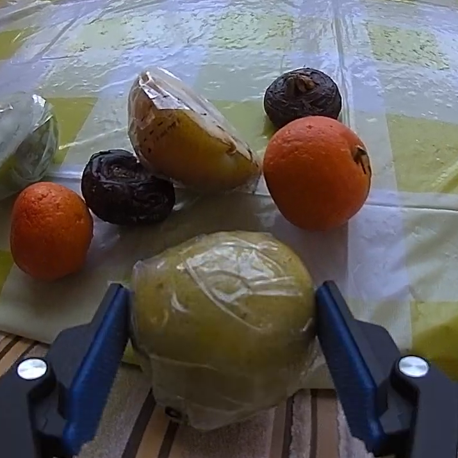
(1) If this shot were displayed mirrored, like a selfie preview, is the dark fruit located at (x=121, y=190) on the right or left of the small orange located at (x=316, y=167)?
Solution: right
(2) With one ping from a sonar on the camera, would it pick up the echo off the plastic-wrapped green fruit located at (x=224, y=305) before the one off the dark fruit located at (x=121, y=190)?
Solution: yes
(3) Calling sorted(objects, key=lambda o: o.y) on pixel coordinates with y pointing down, which is first, the dark fruit located at (x=121, y=190) or the plastic-wrapped green fruit located at (x=224, y=305)?
Solution: the dark fruit
(4) If you ran a tape measure from the lens to each object, which of the dark fruit located at (x=121, y=190) or the plastic-wrapped green fruit located at (x=224, y=305) would give the larger reading?
Solution: the dark fruit
(5) If the picture were rotated 90 degrees to the left, would the dark fruit located at (x=121, y=190) sit below or above the small orange located at (x=316, y=167)?
Solution: below
